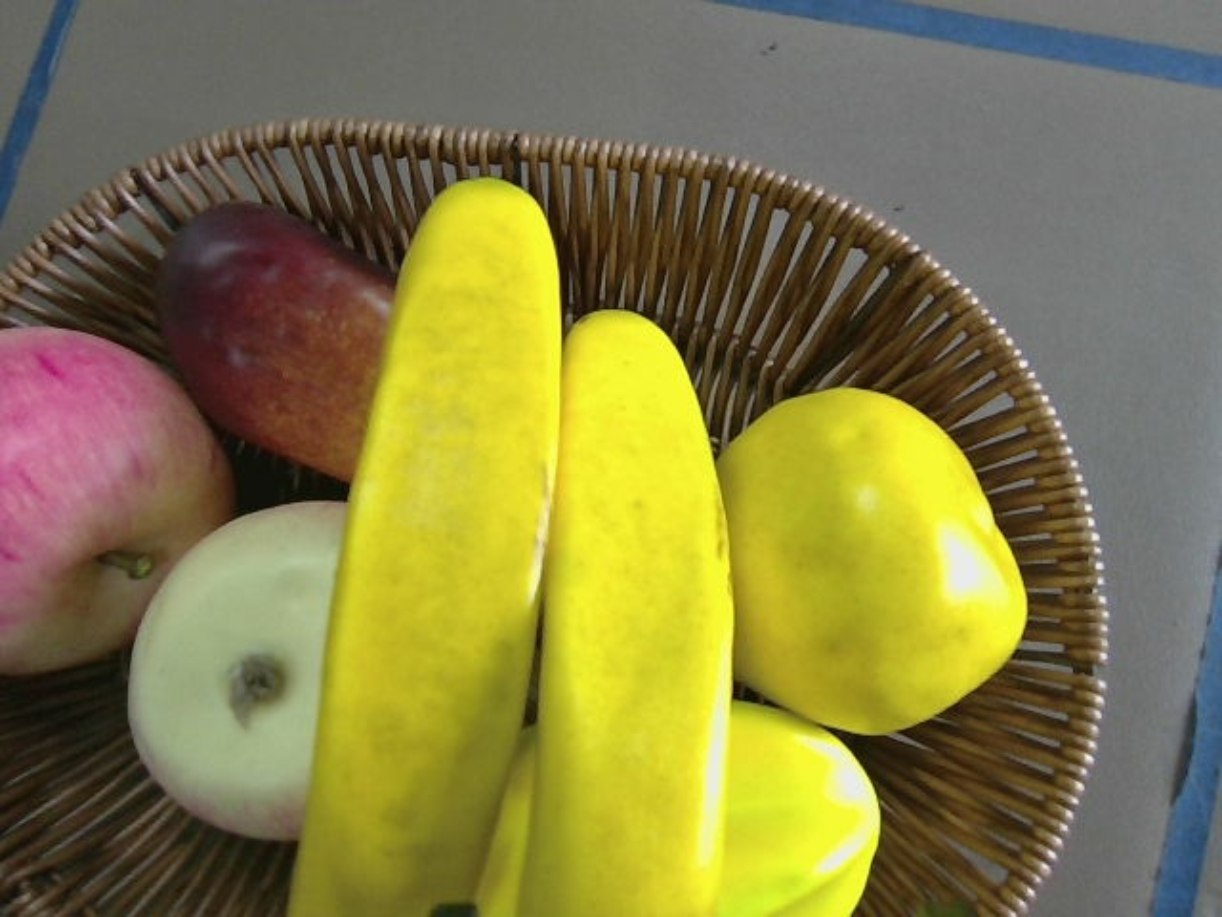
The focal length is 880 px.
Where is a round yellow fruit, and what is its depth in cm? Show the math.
Position in the image: (881, 597)
Edges: (860, 390), (889, 731)
Apparent size = √((889 - 860)² + (731 - 390)²) = 342 px
Actual size ≈ 7.4 cm
Depth = focal length × actual size / apparent size = 880 × 7.4 / 342 = 19.0 cm
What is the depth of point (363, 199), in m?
0.251
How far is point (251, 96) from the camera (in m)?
0.293
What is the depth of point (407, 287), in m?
0.178
